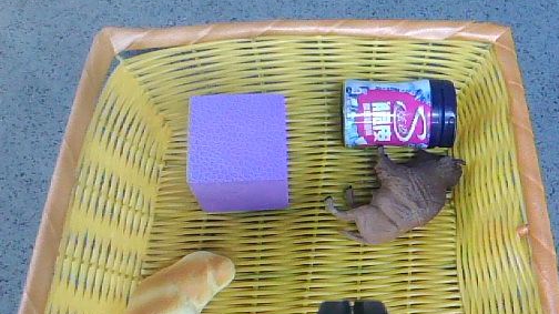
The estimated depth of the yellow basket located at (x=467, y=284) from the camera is 36 cm.
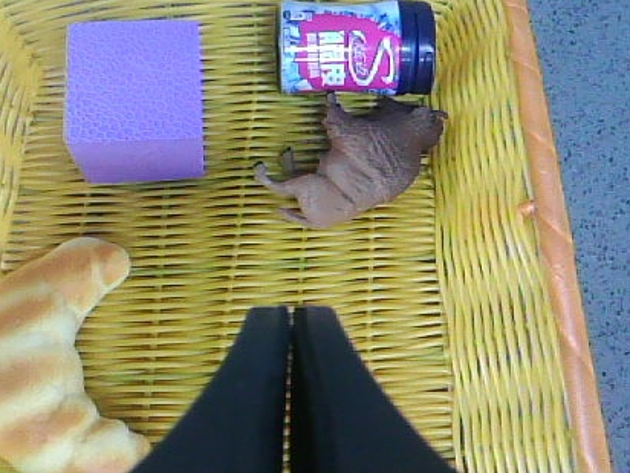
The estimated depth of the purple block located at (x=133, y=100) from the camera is 34 cm.
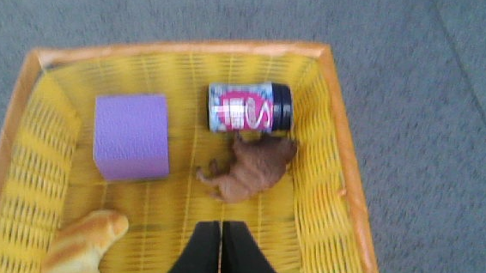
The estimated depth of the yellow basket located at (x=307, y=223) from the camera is 37 cm.
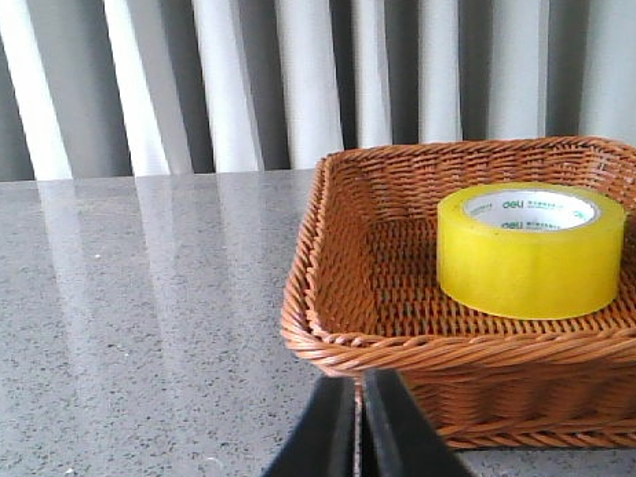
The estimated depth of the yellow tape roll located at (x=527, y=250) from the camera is 37 cm.
